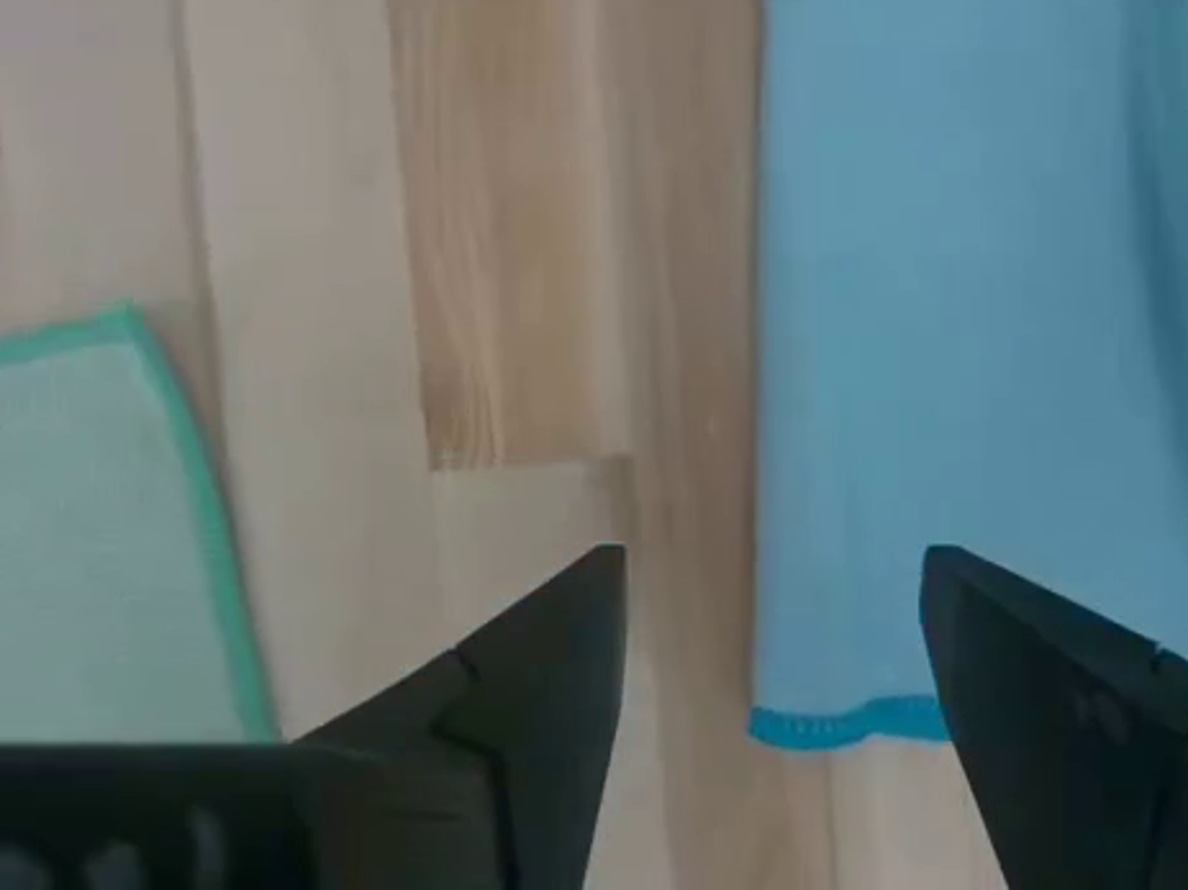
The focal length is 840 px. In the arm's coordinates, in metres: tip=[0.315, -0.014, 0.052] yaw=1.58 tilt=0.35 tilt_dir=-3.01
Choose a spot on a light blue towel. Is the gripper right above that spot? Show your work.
Light blue towel: pixel (1055, 173)
Going straight down, the gripper lands at: (759, 519)
Gap right in the image ≈ 0.061 m
Gap up in the image ≈ 0.070 m
Image right, in the arm's axes = (cos(yaw), sin(yaw)) = (cos(1.58), sin(1.58)) = (-0.009, 1.000)
Image up, in the arm's axes = (-sin(yaw), cos(yaw)) = (-1.000, -0.009)
Move = gap right × image right + gap up × image up = 0.061 × (-0.009, 1.000) + 0.070 × (-1.000, -0.009) = (-0.071, 0.060) m
Goal = tip + move = (0.315, -0.014) + (-0.071, 0.060) = (0.244, 0.046) m
Length of the move = √((-0.071)² + 0.060²) = 0.093 m
Lined up (within 0.02 m)? 0.093 ≥ 0.02, so no
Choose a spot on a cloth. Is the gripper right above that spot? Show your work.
Cloth: pixel (62, 634)
Going straight down, the gripper lands at: (759, 519)
Gap right in the image ≈ -0.150 m
Gap up in the image ≈ -0.026 m
Image right, in the arm's axes = (cos(yaw), sin(yaw)) = (cos(1.58), sin(1.58)) = (-0.009, 1.000)
Image up, in the arm's axes = (-sin(yaw), cos(yaw)) = (-1.000, -0.009)
Move = gap right × image right + gap up × image up = -0.150 × (-0.009, 1.000) + (-0.026) × (-1.000, -0.009) = (0.027, -0.150) m
Goal = tip + move = (0.315, -0.014) + (0.027, -0.150) = (0.342, -0.164) m
Length of the move = √(0.027² + (-0.150)²) = 0.152 m
Lined up (within 0.02 m)? 0.152 ≥ 0.02, so no
